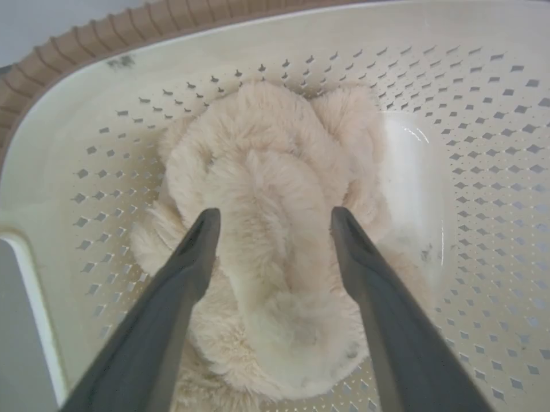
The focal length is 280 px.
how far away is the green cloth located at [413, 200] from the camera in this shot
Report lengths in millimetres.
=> Not found.
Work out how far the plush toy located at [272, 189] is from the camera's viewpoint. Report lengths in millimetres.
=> 128 mm.
